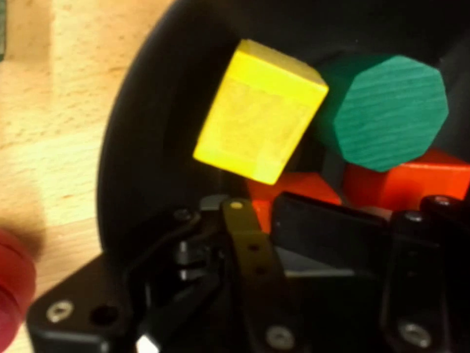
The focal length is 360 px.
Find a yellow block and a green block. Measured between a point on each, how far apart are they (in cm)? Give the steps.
Yellow block: at (260, 117), depth ≈ 12.5 cm
Green block: at (395, 110), depth ≈ 12.9 cm
Offset in the image plane ≈ 4.9 cm
Depth offset = 12.9 - 12.5 = 0.4 cm
Total distance = √(offset in the image plane² + depth offset²) = √(4.9² + 0.4²) = 4.9 cm
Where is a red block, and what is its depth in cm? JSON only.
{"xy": [297, 187], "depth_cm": 15.2}
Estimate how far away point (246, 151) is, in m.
0.13
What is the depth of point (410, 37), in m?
0.15
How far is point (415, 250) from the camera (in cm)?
9.4
